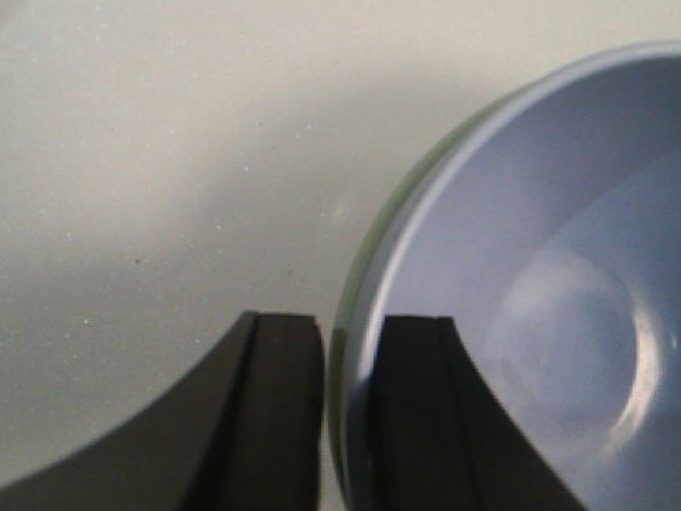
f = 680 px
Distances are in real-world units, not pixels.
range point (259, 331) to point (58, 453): 10 centimetres
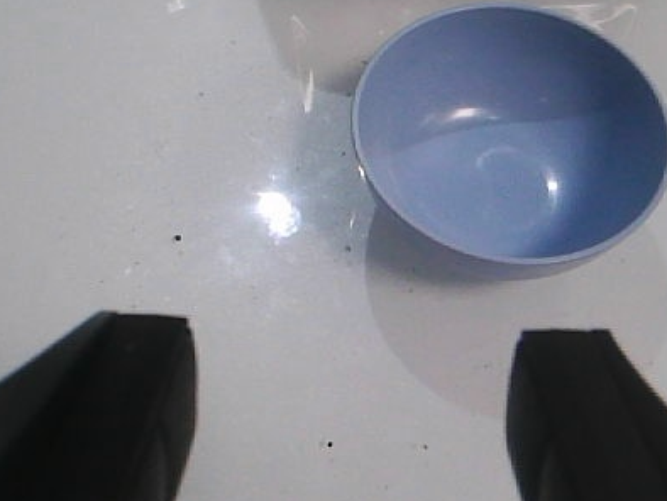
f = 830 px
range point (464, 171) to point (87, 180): 18 centimetres
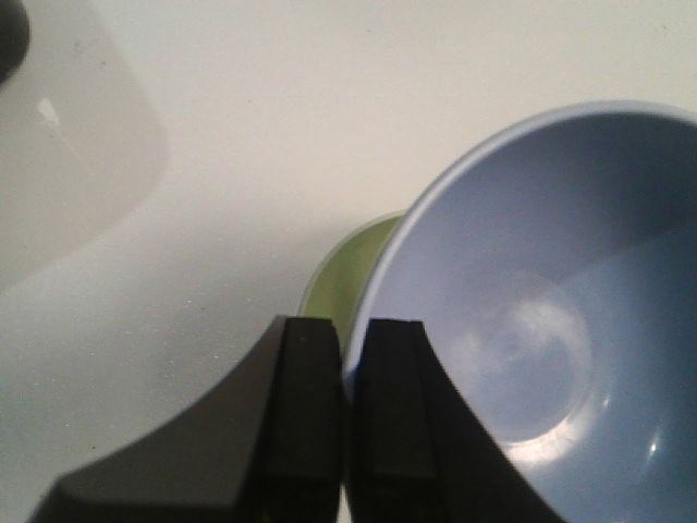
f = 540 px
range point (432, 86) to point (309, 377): 28 centimetres
